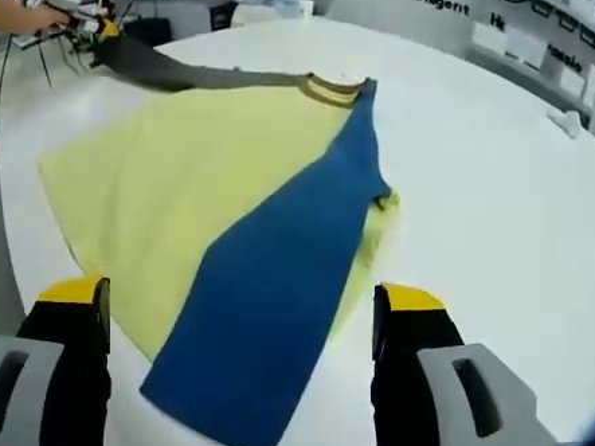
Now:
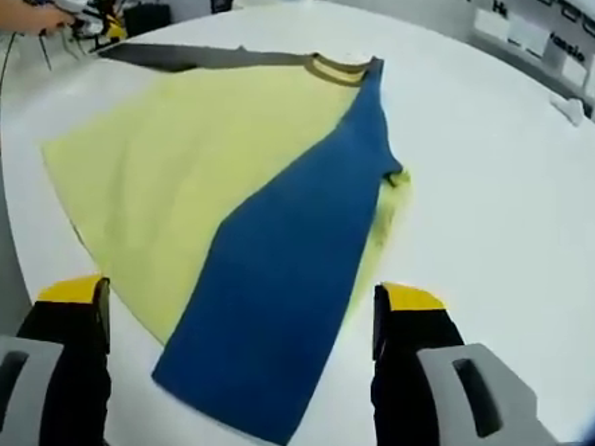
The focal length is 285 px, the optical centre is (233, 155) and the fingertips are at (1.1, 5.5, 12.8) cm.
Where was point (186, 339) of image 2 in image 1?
[174, 355]
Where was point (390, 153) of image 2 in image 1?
[379, 176]
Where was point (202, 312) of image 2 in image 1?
[190, 328]
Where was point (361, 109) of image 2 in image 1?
[353, 131]
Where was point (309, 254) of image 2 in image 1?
[295, 275]
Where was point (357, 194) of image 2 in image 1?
[345, 217]
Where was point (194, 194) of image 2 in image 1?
[185, 215]
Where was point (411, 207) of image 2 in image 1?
[400, 229]
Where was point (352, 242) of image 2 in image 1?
[338, 264]
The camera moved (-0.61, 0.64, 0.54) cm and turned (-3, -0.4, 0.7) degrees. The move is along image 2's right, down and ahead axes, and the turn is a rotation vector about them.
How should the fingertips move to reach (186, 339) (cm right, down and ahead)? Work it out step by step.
Match in image 1: (174, 355)
Lens distortion: too large to triangulate
Estimated depth: about 14.2 cm
Right of the camera: about -2.8 cm
Down from the camera: about 10.9 cm
From the fingertips = (right, down, depth) - fingertips = (-2.8, 10.9, 14.2) - (1.1, 5.5, 12.8) = (-3.9, 5.4, 1.4) cm
Would the fingertips close on that exact spot? no
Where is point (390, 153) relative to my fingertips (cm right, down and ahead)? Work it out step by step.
Match in image 1: (379, 176)
Lens distortion: too large to triangulate
Estimated depth: about 24.7 cm
Right of the camera: about 15.2 cm
Down from the camera: about -0.1 cm
From the fingertips = (right, down, depth) - fingertips = (15.2, -0.1, 24.7) - (1.1, 5.5, 12.8) = (14.1, -5.6, 11.9) cm
Would the fingertips close on that exact spot? no
